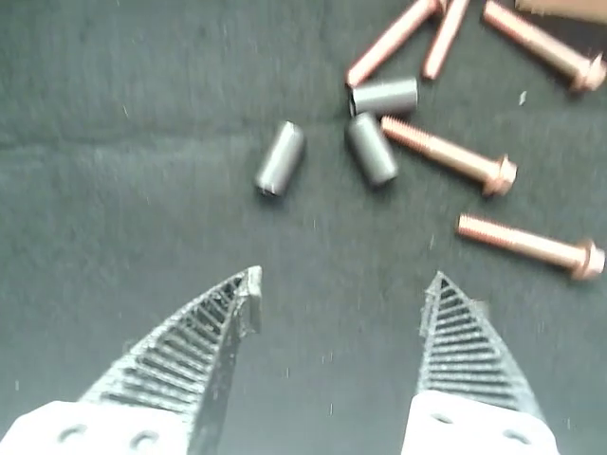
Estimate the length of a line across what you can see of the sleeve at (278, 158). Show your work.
Real size ≈ 1.7 cm
Opposite edges: (265, 152), (296, 167)
Apparent size = √((296 - 265)² + (167 - 152)²) = 34 px
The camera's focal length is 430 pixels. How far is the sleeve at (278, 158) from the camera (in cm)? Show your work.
Depth = focal length · real size / apparent size = 430 · 1.7 / 34 = 21.5 cm
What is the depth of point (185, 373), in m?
0.09
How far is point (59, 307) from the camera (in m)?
0.21
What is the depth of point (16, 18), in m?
0.23
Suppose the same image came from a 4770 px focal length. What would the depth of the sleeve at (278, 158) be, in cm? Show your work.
Depth = focal length · real size / apparent size = 4770 · 1.7 / 34 = 238.5 cm
